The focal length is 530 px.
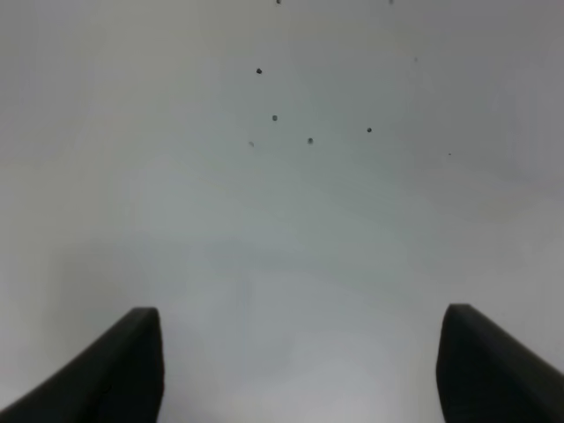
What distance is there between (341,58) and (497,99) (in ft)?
0.254

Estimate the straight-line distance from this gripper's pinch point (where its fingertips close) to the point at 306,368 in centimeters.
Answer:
16.0

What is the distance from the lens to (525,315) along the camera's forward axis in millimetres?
278

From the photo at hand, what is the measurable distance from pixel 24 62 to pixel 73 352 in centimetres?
13.8

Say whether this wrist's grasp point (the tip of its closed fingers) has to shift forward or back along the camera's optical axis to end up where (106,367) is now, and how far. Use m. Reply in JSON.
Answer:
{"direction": "back", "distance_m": 0.030}

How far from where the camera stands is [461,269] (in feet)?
0.891

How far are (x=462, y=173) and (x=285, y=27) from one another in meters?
0.109

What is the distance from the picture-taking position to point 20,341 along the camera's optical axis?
26.3 centimetres

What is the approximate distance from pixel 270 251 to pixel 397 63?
107mm

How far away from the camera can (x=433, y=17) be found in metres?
0.248

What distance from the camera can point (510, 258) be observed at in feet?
0.894

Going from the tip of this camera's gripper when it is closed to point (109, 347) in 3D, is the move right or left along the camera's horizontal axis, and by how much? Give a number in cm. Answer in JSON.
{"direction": "left", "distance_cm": 3.6}

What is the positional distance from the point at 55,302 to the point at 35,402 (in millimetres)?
192

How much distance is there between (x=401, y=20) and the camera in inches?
9.72

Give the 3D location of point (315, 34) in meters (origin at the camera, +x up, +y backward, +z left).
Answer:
(0.081, -0.243, -0.013)

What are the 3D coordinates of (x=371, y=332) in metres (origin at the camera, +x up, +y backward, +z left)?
(-0.060, -0.275, -0.043)

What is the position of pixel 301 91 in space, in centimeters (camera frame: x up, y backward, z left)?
(5.7, -24.8, -0.7)

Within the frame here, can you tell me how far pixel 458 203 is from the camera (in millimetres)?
265

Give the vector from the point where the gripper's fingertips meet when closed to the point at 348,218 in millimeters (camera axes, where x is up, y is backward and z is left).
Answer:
(28, -139, -27)

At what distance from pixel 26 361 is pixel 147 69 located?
0.154 metres

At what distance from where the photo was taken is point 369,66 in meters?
0.249

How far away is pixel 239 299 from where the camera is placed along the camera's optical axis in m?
0.266
